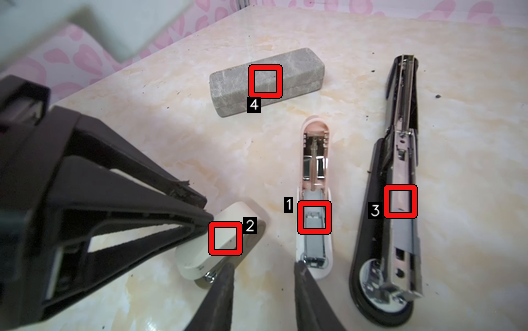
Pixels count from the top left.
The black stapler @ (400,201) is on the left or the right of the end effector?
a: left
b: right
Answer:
b
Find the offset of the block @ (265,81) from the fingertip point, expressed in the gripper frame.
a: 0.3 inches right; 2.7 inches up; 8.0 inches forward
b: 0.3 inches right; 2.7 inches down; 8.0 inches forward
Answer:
a
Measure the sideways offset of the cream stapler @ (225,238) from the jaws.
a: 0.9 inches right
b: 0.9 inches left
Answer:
b
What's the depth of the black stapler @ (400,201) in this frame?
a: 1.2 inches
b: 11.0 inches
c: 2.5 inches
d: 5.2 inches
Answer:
d
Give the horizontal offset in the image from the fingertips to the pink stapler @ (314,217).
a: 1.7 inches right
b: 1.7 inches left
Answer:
a
